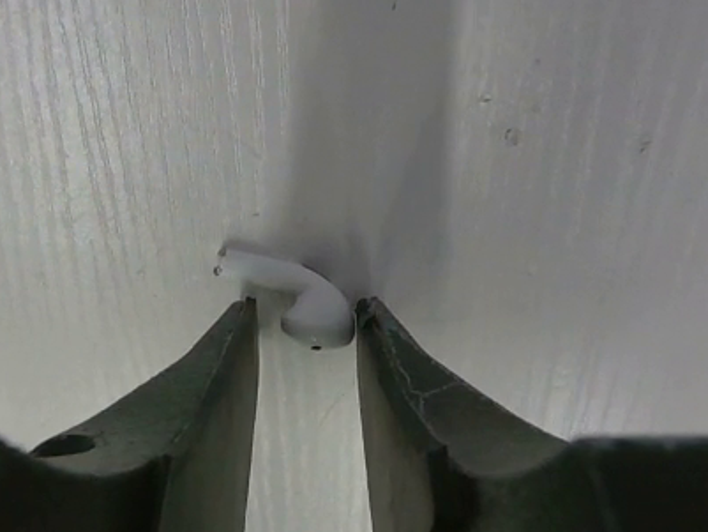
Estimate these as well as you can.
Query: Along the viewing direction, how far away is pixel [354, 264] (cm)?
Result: 14.6 centimeters
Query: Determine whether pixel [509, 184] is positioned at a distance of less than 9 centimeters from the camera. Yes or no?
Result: no
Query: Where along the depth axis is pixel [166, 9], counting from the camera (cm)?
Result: 11.8 centimeters
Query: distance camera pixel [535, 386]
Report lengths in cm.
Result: 16.6 centimeters
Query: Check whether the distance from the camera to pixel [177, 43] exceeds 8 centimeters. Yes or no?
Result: yes
